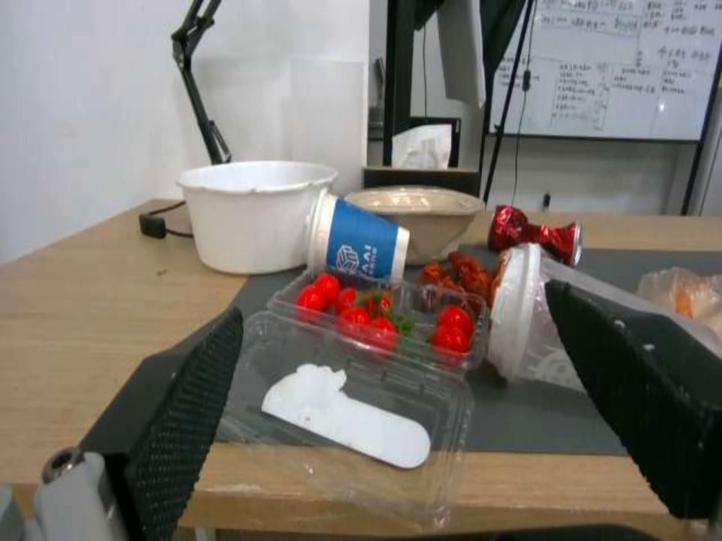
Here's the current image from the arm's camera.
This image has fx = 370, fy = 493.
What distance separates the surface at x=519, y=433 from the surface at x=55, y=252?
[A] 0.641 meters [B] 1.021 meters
A
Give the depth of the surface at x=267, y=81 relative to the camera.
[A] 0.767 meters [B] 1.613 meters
A
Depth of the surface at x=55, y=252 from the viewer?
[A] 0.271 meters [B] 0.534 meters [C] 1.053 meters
B
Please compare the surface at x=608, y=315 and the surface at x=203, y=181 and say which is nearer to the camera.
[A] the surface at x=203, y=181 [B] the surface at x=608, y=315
B
